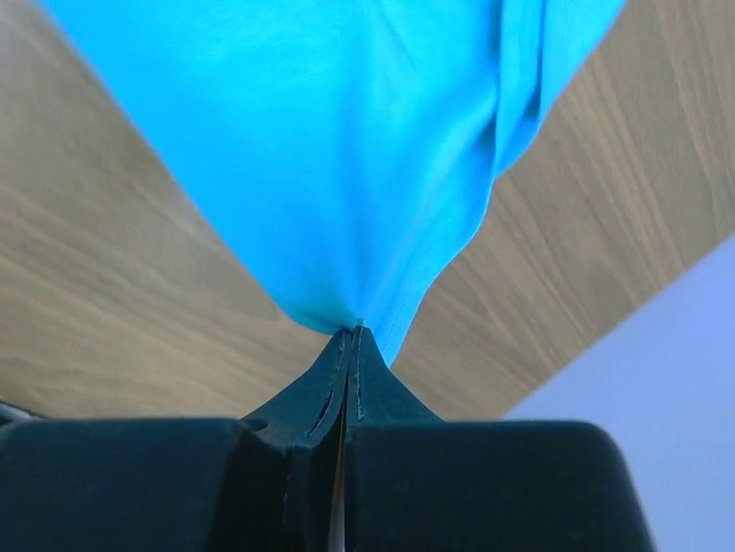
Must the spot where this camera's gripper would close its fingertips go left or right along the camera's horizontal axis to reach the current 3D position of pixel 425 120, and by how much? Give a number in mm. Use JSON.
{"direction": "right", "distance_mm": 29}

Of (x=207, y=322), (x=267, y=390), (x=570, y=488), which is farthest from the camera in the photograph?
(x=267, y=390)

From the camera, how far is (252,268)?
0.214m

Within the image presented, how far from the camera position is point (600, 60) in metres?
0.213

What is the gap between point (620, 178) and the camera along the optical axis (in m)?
0.253

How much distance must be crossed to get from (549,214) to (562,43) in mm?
90

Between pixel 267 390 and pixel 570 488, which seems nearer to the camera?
pixel 570 488

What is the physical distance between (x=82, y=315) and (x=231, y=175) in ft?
0.315

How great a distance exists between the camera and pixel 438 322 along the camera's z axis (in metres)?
0.271

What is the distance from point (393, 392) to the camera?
0.090 metres

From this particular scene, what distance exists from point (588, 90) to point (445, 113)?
82 mm

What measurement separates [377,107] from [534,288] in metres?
0.157

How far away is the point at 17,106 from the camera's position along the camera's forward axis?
0.519ft

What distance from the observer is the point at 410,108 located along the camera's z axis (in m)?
0.187

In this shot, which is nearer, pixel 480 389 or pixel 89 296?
pixel 89 296

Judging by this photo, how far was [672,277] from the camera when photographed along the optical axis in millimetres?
313

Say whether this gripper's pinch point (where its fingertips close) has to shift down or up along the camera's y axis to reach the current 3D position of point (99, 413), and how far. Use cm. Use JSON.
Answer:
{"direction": "down", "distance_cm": 5.1}

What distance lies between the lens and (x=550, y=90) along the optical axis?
0.205 metres

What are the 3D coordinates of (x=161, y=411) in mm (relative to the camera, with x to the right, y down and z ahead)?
(-113, 72, 245)

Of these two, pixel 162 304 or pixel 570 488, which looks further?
pixel 162 304

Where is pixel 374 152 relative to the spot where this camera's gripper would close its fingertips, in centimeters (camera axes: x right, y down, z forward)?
(0.7, -7.2, 4.1)

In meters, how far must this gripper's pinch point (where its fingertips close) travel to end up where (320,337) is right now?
0.105

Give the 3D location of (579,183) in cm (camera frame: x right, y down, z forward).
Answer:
(11.5, -5.2, 24.7)

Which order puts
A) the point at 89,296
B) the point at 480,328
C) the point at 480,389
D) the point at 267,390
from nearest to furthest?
the point at 89,296 → the point at 267,390 → the point at 480,328 → the point at 480,389

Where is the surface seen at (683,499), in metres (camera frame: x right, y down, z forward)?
(0.203, 0.142, 0.290)

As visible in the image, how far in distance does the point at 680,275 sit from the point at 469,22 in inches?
9.62

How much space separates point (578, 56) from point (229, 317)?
0.205 meters
